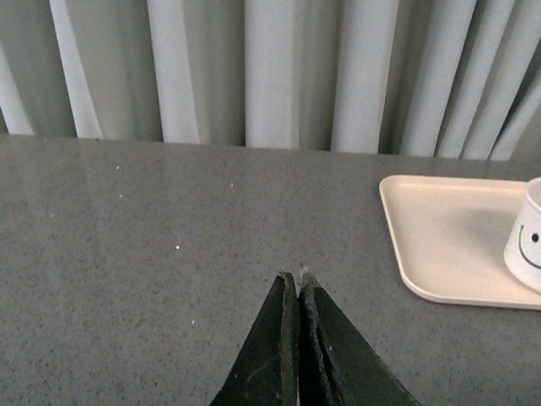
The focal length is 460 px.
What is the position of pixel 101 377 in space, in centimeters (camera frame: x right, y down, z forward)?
(-13.0, 13.4, 34.8)

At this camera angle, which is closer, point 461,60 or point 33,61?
point 461,60

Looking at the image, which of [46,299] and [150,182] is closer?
[46,299]

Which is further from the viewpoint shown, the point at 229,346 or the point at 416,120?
the point at 416,120

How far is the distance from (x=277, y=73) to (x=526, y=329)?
0.420 m

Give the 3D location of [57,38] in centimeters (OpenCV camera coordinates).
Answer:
(-28.8, -22.3, 60.0)

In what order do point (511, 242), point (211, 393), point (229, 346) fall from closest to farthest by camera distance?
1. point (211, 393)
2. point (229, 346)
3. point (511, 242)

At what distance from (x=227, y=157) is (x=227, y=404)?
632mm

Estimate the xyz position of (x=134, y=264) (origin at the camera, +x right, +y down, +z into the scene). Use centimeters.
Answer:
(-13.9, 6.3, 46.4)

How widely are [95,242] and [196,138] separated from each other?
262mm

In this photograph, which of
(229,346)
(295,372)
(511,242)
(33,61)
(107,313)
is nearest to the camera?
(295,372)

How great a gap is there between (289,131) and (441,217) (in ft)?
0.826

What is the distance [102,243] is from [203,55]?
298 mm

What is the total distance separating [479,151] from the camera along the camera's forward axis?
69.4cm

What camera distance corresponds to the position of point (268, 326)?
0.263 feet

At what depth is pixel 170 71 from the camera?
633 mm

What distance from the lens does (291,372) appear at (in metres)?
0.071

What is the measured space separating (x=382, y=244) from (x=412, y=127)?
10.05 inches

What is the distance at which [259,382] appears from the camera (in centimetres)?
6.7

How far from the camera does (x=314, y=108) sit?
2.264ft

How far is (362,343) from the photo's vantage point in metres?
0.078

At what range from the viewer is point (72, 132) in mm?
735

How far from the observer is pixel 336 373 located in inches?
2.76
